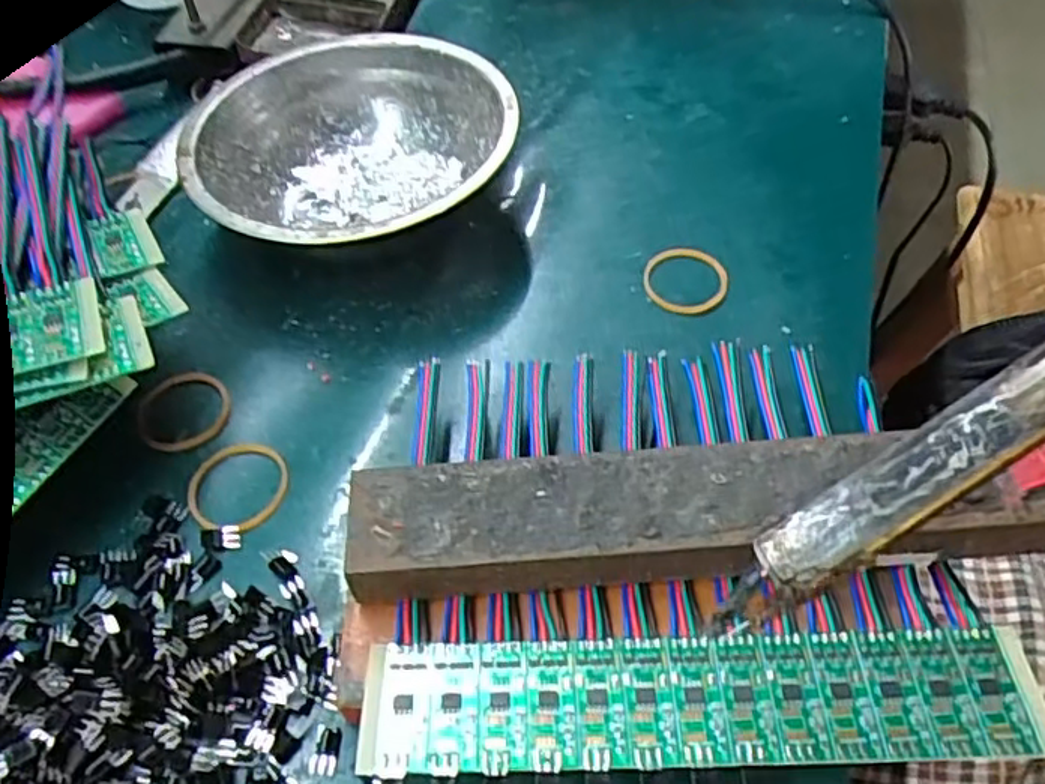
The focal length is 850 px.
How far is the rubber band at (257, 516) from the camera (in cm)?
27.2
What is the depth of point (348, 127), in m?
0.321
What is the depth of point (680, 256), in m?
0.318
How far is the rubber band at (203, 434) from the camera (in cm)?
29.2
